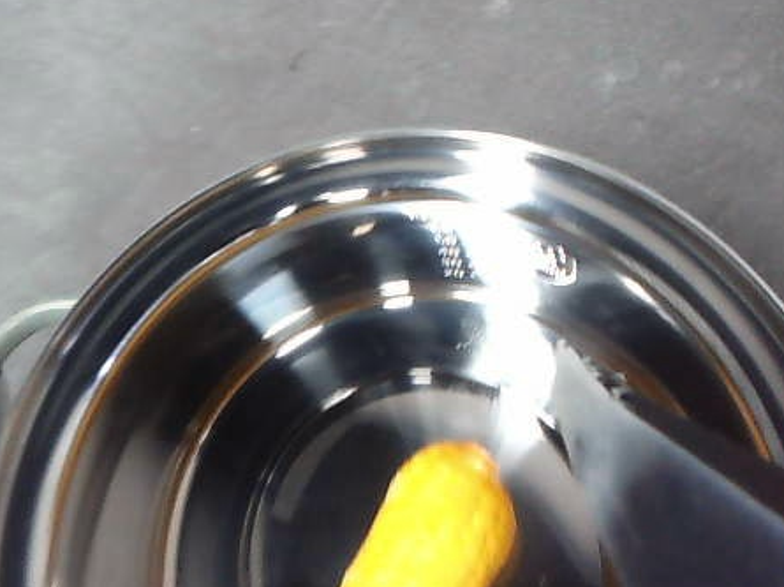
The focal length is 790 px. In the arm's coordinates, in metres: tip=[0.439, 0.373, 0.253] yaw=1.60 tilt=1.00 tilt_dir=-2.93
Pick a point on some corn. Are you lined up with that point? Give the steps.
Corn: pixel (430, 547)
Where the gripper would land, going straight down: (403, 558)
Error right in the picture ≈ 0.008 m
Error up in the picture ≈ 0.003 m
Picture right, in the arm's axes = (cos(yaw), sin(yaw)) = (cos(1.60), sin(1.60)) = (-0.029, 1.000)
Picture up, in the arm's axes = (-sin(yaw), cos(yaw)) = (-1.000, -0.029)
Move = error right * picture right + error up * picture up = 0.008 * (-0.029, 1.000) + 0.003 * (-1.000, -0.029) = (-0.003, 0.008) m
Goal = tip + move = (0.439, 0.373) + (-0.003, 0.008) = (0.436, 0.381) m
Length of the move = sqrt((-0.003)^2 + 0.008^2) = 0.009 m
Lined up (within 0.02 m)? 0.009 < 0.02, so yes
